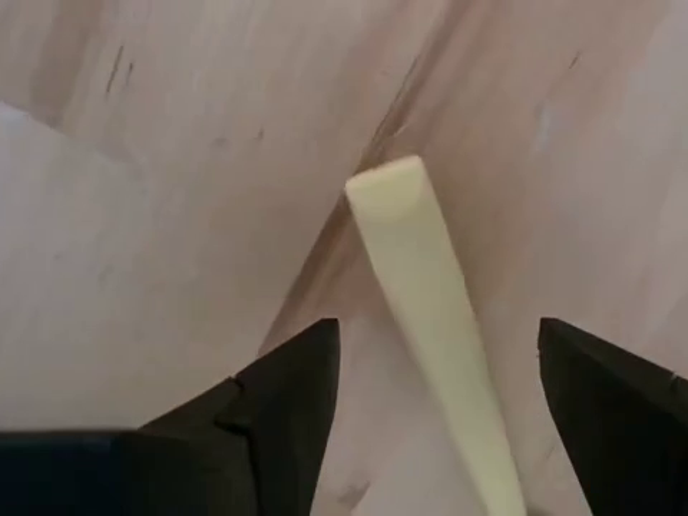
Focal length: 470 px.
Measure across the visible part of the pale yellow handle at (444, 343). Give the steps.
Actual size ~ 1.7 cm
Edges: (415, 354), (478, 331)
Size in the image = sqrt((478 - 415)**2 + (354 - 331)**2) = 67 px
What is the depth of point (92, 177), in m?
0.108
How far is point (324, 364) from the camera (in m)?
0.091
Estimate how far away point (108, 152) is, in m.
0.107
